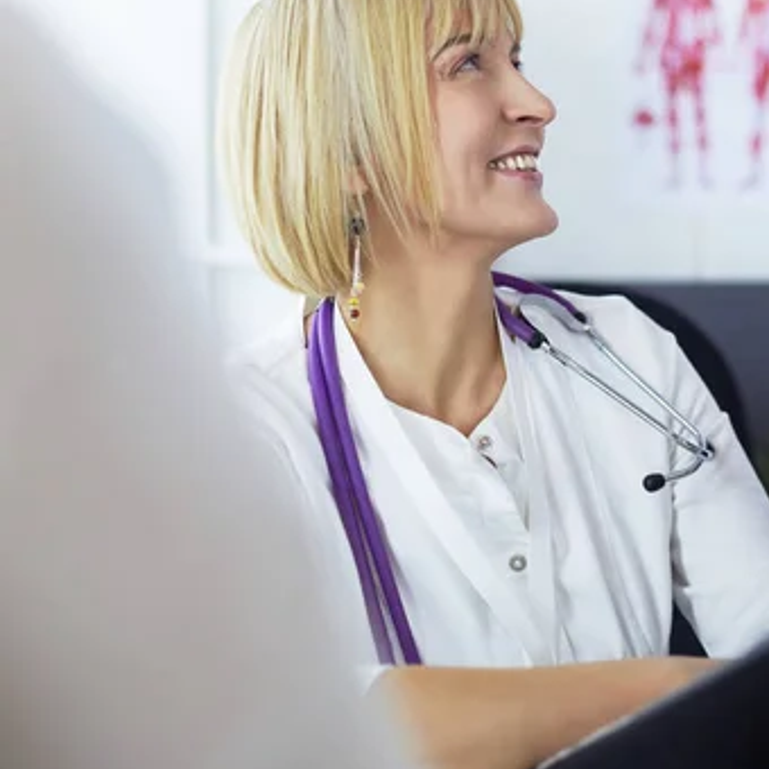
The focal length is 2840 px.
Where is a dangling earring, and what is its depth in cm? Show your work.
Location: (356, 268)
Edge pixels: (353, 322), (358, 215)
Span in pixels = sqrt((358 - 353)^2 + (322 - 215)^2) = 107 px
Actual span ≈ 8.6 cm
Depth = focal length * actual span / span in pixels = 2840 * 8.6 / 107 = 228.3 cm
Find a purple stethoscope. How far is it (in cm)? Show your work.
Location: (356, 478)
Edge pixels: (342, 510), (614, 356)
Span in pixels = sqrt((614 - 342)^2 + (510 - 356)^2) = 313 px
Actual span ≈ 23.2 cm
Depth = focal length * actual span / span in pixels = 2840 * 23.2 / 313 = 210.5 cm
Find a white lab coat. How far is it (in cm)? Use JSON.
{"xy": [582, 507], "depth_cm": 222.2}
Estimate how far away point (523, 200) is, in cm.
232.6
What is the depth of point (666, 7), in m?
3.722
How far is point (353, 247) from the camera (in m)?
2.300
